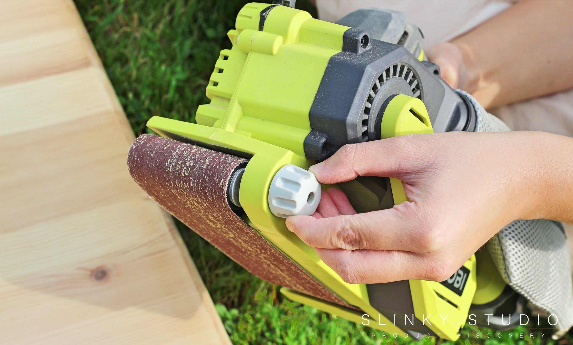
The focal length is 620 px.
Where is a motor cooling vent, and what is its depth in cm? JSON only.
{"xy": [380, 84], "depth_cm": 42.7}
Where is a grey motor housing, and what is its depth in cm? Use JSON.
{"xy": [374, 90], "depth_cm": 42.6}
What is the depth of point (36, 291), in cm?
59.2
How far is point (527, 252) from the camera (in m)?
0.540
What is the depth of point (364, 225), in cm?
40.2
